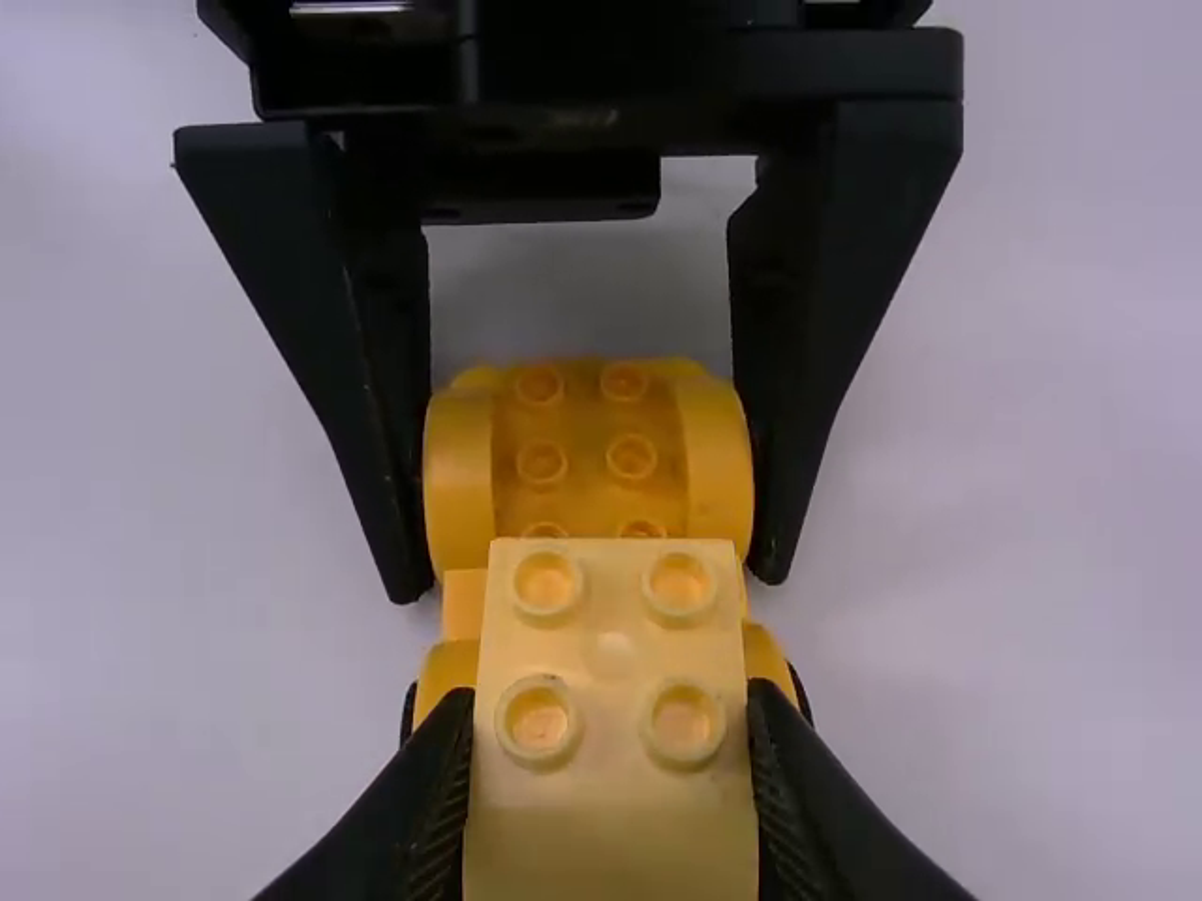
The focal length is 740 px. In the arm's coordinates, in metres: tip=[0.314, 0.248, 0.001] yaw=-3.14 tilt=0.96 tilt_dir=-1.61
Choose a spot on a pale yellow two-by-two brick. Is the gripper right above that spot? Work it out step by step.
Pale yellow two-by-two brick: pixel (613, 639)
Going straight down, the gripper lands at: (608, 728)
Error right in the picture ≈ 0.000 m
Error up in the picture ≈ 0.009 m
Picture right, in the arm's axes = (cos(yaw), sin(yaw)) = (cos(-3.14), sin(-3.14)) = (-1.000, -0.002)
Picture up, in the arm's axes = (-sin(yaw), cos(yaw)) = (0.002, -1.000)
Move = error right · picture right + error up · picture up = 0.000 · (-1.000, -0.002) + 0.009 · (0.002, -1.000) = (0.000, -0.009) m
Goal = tip + move = (0.314, 0.248) + (0.000, -0.009) = (0.314, 0.239) m
Distance to move = √(0.000² + (-0.009)²) = 0.009 m
Lined up (within 0.02 m)? 0.009 < 0.02, so yes
